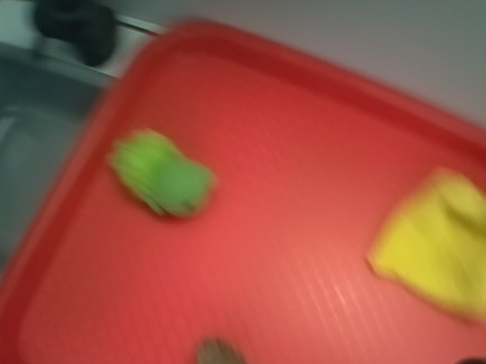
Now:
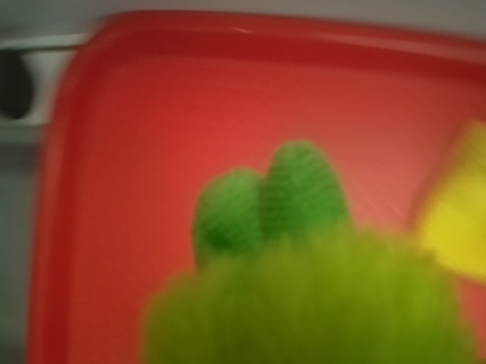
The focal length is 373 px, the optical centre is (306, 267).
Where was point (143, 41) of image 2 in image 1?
[214, 44]
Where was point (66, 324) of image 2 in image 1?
[62, 231]
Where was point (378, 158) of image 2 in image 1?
[363, 176]
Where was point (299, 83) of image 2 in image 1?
[319, 107]
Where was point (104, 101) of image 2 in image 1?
[167, 75]
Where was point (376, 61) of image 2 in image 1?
[378, 108]
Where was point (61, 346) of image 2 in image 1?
[48, 248]
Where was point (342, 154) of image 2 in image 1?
[337, 164]
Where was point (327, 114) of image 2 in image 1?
[334, 134]
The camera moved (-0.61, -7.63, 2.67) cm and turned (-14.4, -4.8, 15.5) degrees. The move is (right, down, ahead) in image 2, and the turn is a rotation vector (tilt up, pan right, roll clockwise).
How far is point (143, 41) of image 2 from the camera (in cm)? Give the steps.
Match in image 1: (214, 44)
Lens distortion: too large to triangulate
Depth ≈ 19.7 cm
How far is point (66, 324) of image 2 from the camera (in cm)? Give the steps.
Match in image 1: (62, 231)
Lens distortion: too large to triangulate
Depth ≈ 21.6 cm
